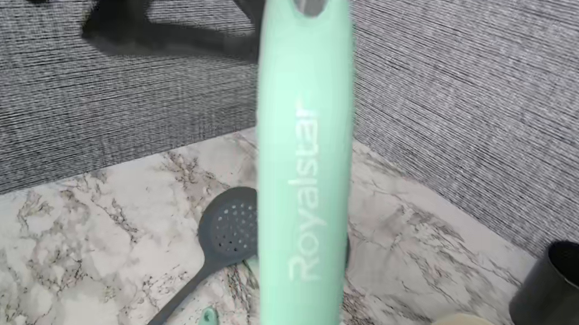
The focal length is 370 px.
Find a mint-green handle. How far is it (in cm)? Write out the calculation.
Position in the image: (307, 45)
Edge pixels: (258, 209), (346, 210)
Size in pixels = sqrt((346 - 258)^2 + (210 - 209)^2) = 88 px
Actual size: about 1.5 cm
Depth = focal length * actual size / size in pixels = 370 * 1.5 / 88 = 6.3 cm
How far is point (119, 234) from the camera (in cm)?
51.5
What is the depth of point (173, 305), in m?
0.42
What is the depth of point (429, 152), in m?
0.70
